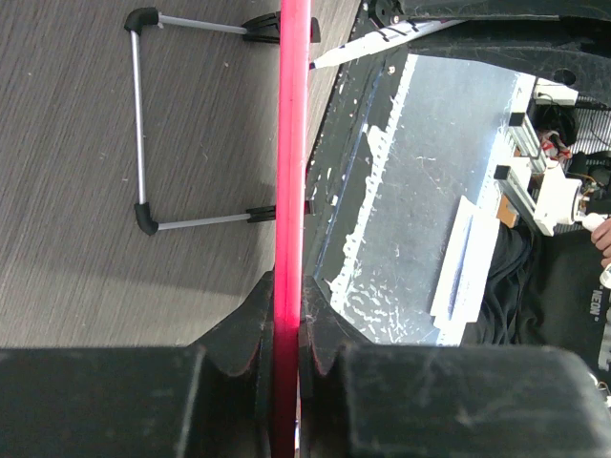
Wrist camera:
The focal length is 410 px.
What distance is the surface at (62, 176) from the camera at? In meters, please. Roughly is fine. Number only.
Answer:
0.26
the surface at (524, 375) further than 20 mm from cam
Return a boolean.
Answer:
True
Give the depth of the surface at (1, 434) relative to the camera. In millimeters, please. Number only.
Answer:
29
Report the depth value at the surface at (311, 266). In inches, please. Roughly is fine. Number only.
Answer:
18
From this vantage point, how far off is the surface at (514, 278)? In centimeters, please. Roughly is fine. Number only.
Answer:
108
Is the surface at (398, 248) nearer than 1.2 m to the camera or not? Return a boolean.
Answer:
True
